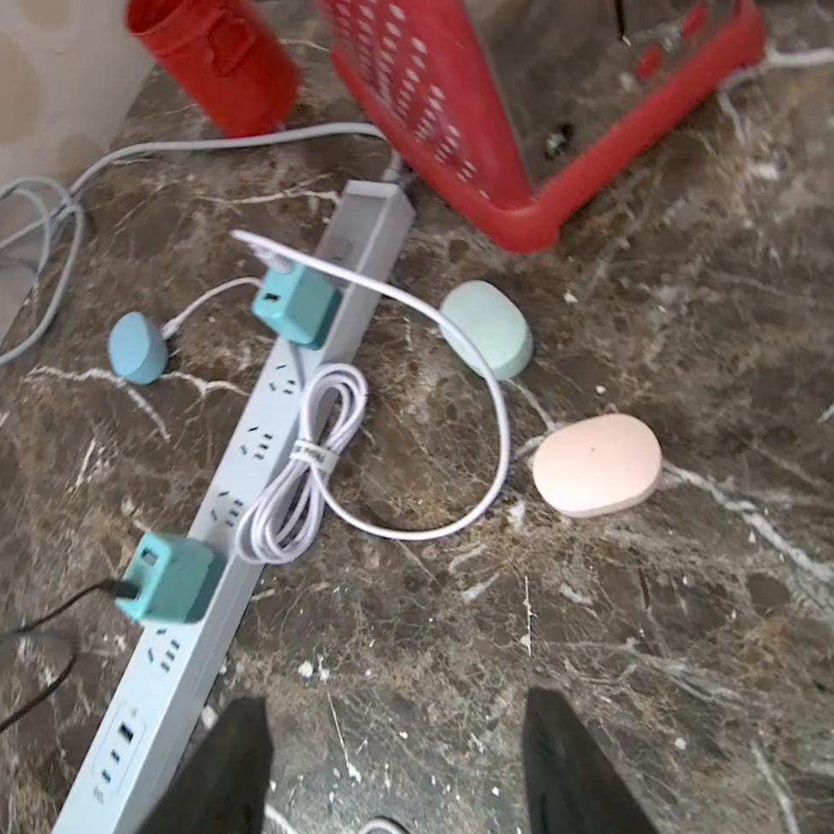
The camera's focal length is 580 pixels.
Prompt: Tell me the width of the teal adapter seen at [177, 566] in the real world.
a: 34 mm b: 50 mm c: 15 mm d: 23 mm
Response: b

